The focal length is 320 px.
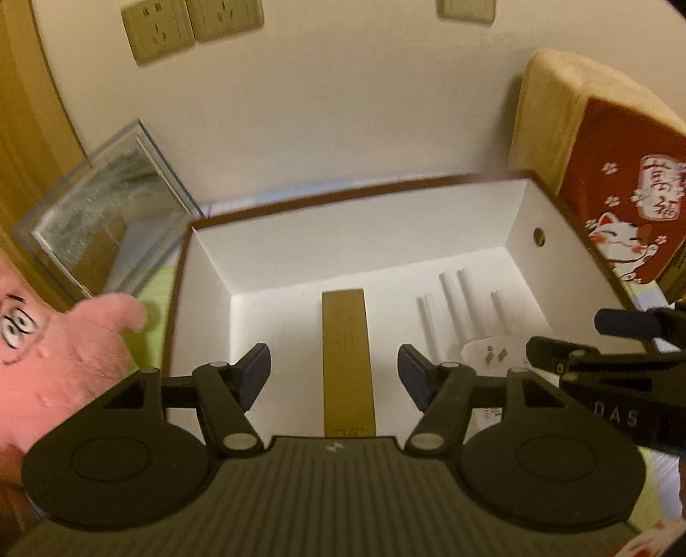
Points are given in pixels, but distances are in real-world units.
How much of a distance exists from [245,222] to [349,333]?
0.423ft

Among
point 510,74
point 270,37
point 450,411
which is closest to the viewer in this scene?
point 450,411

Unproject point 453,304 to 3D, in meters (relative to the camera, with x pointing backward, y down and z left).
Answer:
(-0.313, 0.033, -0.124)

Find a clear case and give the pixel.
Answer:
(107, 206)

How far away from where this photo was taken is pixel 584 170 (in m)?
0.222

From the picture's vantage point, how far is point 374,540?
1.40 inches

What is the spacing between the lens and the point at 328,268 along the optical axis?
0.334 meters

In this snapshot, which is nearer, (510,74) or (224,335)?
(224,335)

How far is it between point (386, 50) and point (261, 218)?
267 millimetres

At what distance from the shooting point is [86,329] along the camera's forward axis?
21.1 cm

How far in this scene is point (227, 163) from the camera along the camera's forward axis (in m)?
0.414

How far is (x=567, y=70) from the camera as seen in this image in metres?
0.213

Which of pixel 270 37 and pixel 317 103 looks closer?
pixel 270 37

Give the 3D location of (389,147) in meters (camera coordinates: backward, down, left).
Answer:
(-0.430, -0.181, -0.080)

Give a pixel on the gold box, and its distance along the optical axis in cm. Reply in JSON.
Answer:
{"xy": [348, 356], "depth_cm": 22.9}

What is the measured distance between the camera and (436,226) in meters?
0.308

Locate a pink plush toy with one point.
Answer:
[56, 343]

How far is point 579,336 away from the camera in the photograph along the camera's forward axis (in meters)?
0.233

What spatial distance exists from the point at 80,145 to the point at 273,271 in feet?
1.187

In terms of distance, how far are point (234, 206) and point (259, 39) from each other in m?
0.244
